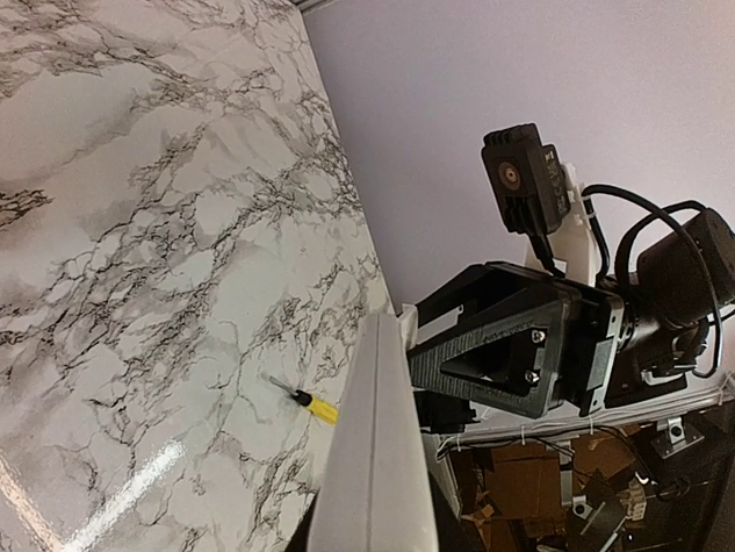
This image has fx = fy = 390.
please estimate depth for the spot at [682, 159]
53.8 centimetres

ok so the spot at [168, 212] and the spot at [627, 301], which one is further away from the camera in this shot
the spot at [168, 212]

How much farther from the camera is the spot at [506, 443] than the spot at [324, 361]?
31.5 centimetres

